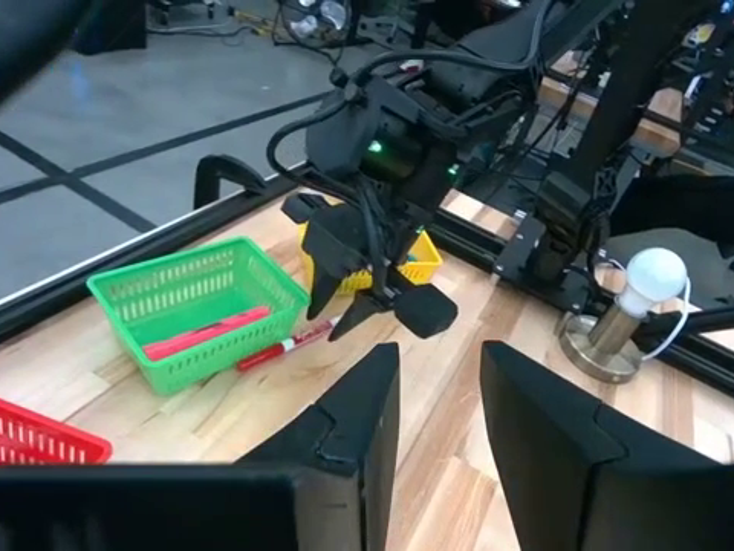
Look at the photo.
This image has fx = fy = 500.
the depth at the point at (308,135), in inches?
Its depth is about 14.7 inches.

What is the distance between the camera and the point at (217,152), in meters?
2.581 meters.

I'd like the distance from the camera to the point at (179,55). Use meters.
Its depth is about 3.525 meters.

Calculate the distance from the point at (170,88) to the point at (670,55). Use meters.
About 3.127 meters.

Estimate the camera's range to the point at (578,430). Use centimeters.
6.4 centimeters.

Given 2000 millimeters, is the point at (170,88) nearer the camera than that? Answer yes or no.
no

